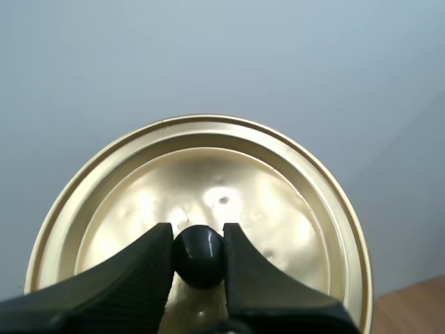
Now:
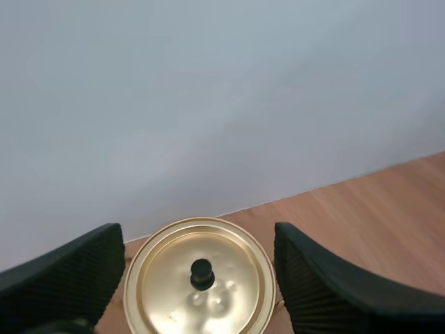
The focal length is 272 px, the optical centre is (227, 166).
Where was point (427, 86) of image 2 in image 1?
[416, 218]
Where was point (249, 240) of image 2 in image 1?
out of view
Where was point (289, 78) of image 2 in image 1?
hidden
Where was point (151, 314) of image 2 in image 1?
out of view
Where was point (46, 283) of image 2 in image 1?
on the gripper
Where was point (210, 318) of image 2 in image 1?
out of view
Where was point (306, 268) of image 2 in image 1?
on the gripper
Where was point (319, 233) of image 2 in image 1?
out of view
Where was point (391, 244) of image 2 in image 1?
out of view
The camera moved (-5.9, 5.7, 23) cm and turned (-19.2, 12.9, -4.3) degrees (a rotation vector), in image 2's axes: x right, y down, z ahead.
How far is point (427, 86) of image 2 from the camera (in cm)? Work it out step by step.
Match in image 1: (416, 218)
Lens distortion: small
With the camera's turn undone = (416, 218) rotated by (19.2, -12.9, 4.3) degrees = (334, 135)
Shift in x = 334 - 427 = -93 px
Pixels from centre = 334 - 227 = 107 px
Depth = (focal length · move right - pixels from centre · move ahead) / shift = (272 · (-5.9) - 107 · 23) / (-93) = (-1604.8 - 2461) / (-93) = -4065.8 / (-93) = 43.7 cm
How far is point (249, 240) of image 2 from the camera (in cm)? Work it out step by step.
Match in image 1: out of view, so can't triangulate
Depth ≈ 35.0 cm
